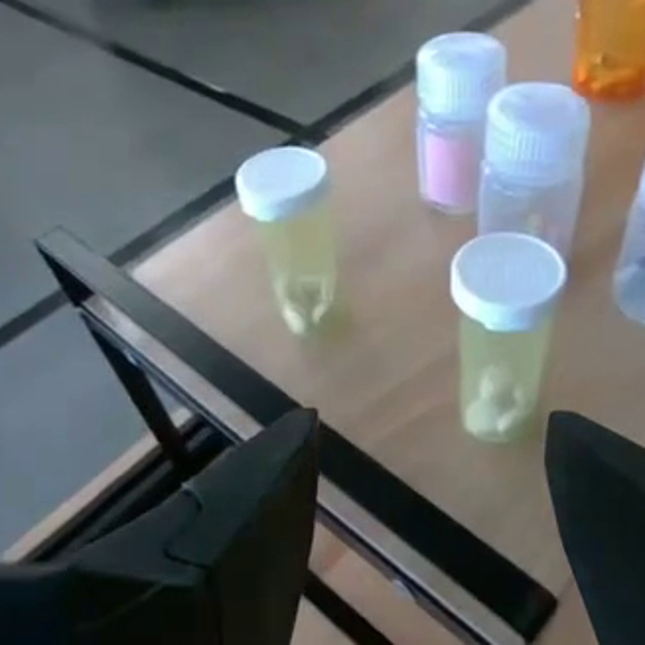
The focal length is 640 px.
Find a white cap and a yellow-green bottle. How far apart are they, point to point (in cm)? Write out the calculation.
White cap: pixel (507, 269), depth ≈ 15.0 cm
Yellow-green bottle: pixel (285, 176), depth ≈ 18.4 cm
Difference across the image ≈ 6.5 cm
Depth difference = 18.4 - 15.0 = 3.4 cm
Total distance = √(difference across the image² + depth difference²) = √(6.5² + 3.4²) = 7.3 cm
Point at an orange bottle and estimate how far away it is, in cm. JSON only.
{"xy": [604, 22], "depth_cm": 28.4}
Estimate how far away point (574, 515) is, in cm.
9.3
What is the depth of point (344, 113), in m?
2.296
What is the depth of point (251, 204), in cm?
18.2
